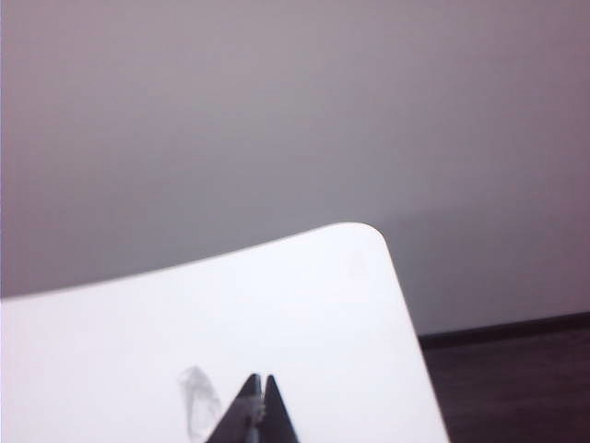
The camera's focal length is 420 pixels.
Q: Compute the norm of the vector from the surface at (109, 191) to the surface at (493, 232). Measure in cm. Tell me briefly.
A: Straight line: 79.3 centimeters.
Q: Distance of the surface at (366, 291) from the lens (cm)? Tell me briefly.
A: Estimated at 40.1 centimeters.
Q: What is the Euclidean distance between the surface at (366, 291) and the surface at (108, 221) (cm)? Tell me briefly.
A: Estimated: 63.9 centimeters.
Q: How far back from the lens is the surface at (493, 232) (cm)? Tell me briefly.
A: Its depth is about 90.4 centimeters.
Q: Which is closer to where the photo was taken from, the surface at (519, 299) or the surface at (249, 163)? Tell me briefly.
A: The surface at (249, 163) is nearer the lens.
